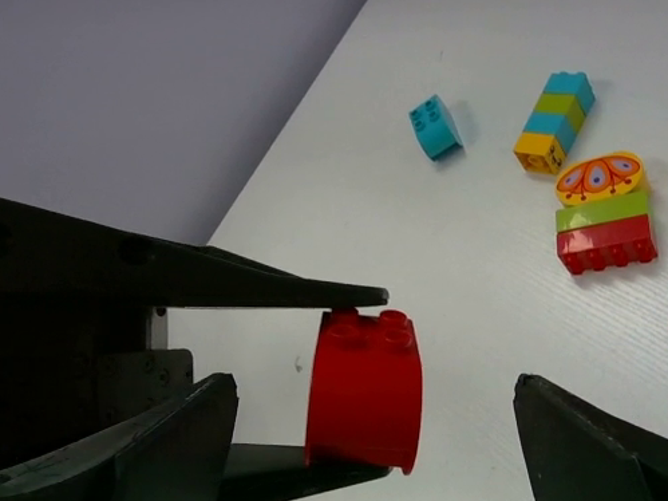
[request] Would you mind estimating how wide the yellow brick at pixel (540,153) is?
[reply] Approximately 4.3 cm
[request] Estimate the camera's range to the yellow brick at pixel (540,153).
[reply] Approximately 42.5 cm
